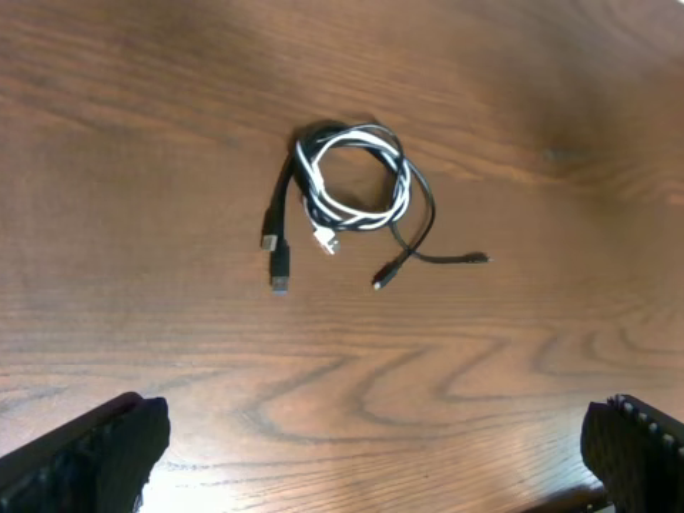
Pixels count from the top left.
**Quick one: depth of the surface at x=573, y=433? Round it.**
21 inches

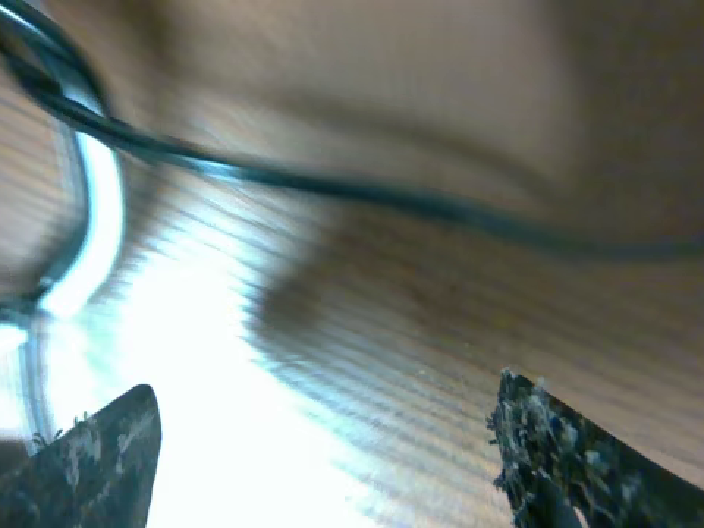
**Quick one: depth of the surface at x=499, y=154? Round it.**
5 inches

